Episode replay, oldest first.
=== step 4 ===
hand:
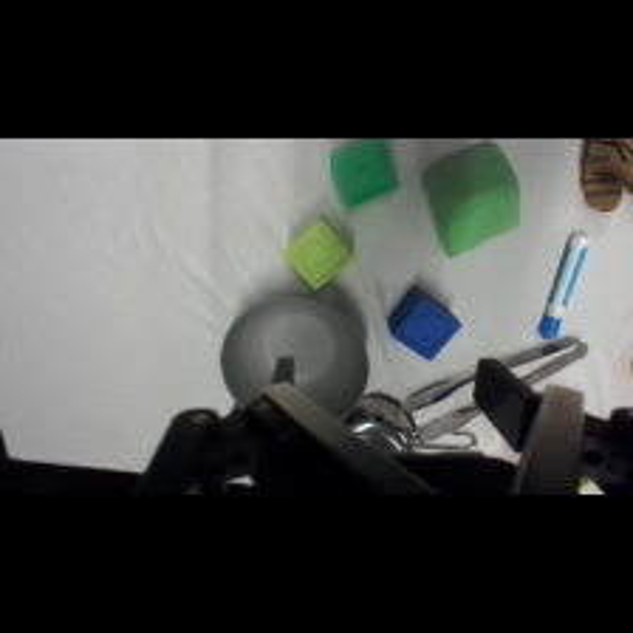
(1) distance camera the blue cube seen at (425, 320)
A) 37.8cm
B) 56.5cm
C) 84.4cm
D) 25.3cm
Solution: A
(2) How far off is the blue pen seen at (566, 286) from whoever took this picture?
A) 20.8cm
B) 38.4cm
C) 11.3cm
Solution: B
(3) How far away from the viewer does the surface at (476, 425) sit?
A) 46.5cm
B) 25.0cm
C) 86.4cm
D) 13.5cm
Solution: A
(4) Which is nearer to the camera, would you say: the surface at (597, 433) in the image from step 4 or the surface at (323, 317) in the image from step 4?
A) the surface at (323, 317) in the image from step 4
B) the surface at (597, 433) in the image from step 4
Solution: B
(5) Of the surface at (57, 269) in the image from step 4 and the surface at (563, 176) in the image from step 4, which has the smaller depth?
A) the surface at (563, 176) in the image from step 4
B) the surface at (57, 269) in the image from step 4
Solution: A
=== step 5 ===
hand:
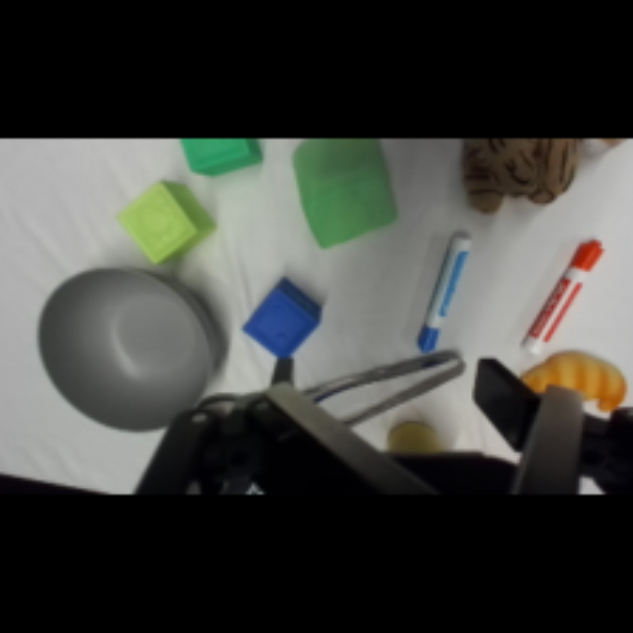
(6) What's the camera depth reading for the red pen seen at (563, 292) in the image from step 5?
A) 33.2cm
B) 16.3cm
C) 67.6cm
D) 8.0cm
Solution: A
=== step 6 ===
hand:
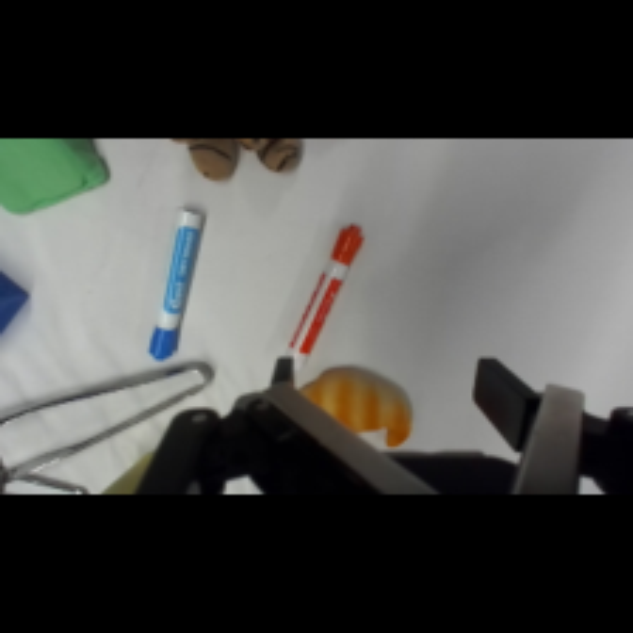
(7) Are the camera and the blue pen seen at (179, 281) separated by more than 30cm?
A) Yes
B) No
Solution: B
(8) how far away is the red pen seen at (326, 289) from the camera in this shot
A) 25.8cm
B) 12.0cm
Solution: A
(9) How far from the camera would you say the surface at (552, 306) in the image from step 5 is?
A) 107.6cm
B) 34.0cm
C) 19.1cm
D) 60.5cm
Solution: B
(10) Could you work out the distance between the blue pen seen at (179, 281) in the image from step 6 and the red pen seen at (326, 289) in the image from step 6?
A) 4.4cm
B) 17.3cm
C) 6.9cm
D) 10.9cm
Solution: D
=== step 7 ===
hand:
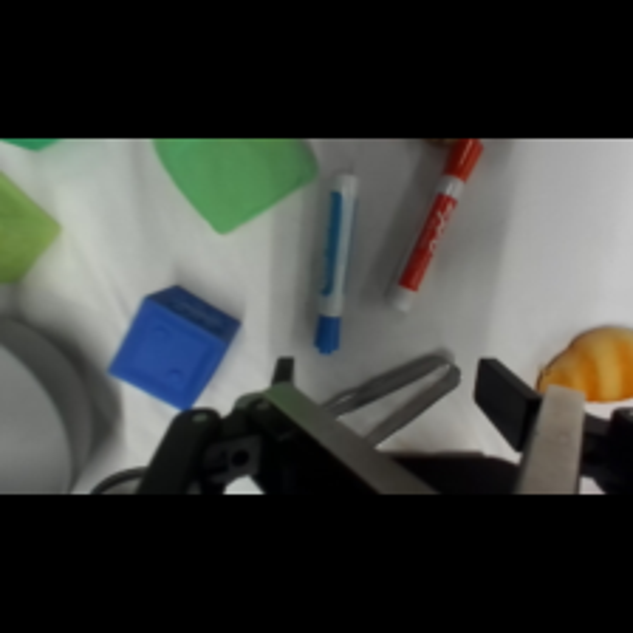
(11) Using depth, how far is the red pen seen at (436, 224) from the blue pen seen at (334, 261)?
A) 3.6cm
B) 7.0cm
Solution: B
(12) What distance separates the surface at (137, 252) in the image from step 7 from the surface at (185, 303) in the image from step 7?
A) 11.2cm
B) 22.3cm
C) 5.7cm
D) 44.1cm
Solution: C
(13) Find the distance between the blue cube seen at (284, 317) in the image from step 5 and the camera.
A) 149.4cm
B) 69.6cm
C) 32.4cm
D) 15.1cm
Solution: C
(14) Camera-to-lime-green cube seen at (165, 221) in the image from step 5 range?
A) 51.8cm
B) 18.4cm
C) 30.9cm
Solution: C
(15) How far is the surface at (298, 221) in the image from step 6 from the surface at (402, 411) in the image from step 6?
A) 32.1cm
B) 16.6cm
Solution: B
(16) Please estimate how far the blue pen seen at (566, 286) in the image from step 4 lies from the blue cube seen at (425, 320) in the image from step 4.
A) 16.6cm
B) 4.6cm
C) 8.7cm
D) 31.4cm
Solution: A
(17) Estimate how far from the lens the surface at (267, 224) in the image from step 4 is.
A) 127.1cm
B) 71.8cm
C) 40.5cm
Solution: C
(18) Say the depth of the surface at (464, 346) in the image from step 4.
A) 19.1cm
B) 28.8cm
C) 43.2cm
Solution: C
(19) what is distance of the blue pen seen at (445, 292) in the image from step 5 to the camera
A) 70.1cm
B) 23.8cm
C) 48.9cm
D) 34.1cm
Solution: D
